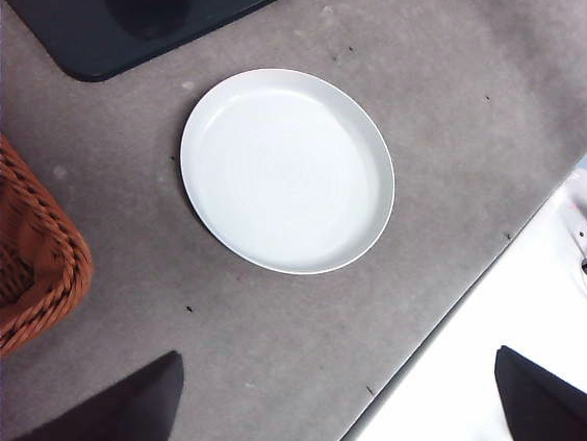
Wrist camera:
Prompt: Exceeds 10 centimetres in width: the plate seen at (287, 168)? (Y/N)
Response: Y.

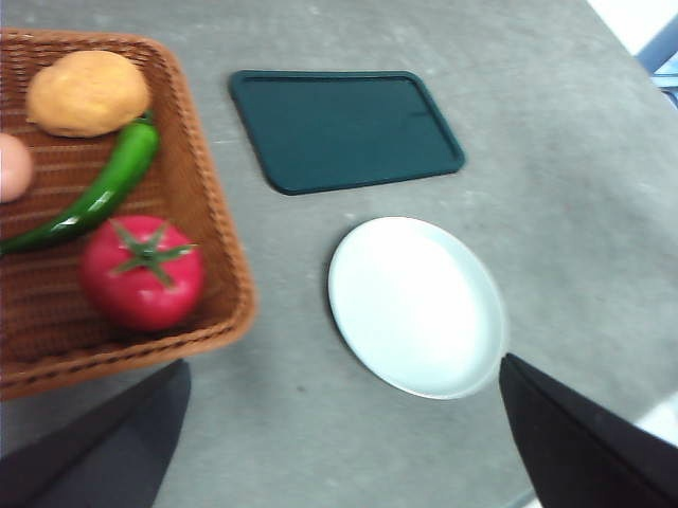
Prompt: Exceeds 20 centimetres in width: the tomato seen at (142, 272)? (Y/N)
Response: N.

